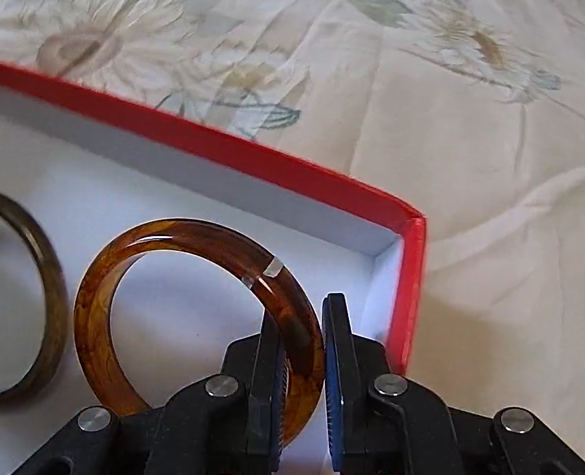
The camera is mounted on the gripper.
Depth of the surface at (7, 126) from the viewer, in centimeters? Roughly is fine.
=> I'd estimate 16 centimeters.
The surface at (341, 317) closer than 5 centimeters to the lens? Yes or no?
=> no
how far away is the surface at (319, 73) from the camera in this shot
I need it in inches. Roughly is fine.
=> Somewhere near 8 inches.
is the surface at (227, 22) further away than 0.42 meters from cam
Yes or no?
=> no
